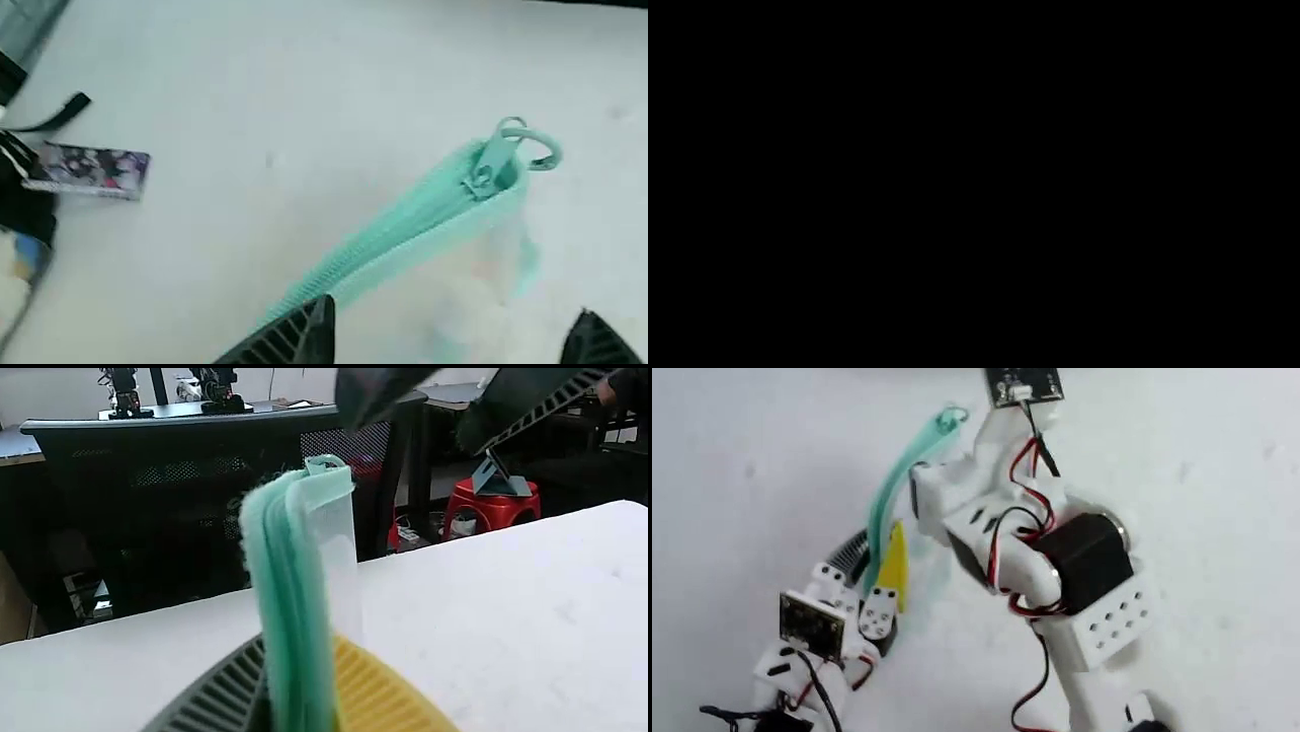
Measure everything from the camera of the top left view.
The camera sees the small printed card near column 89, row 167 at a depth of 49.9 centimeters.
Based on the photo, the length of the small printed card near column 89, row 167 is estimated at 9.5 centimeters.
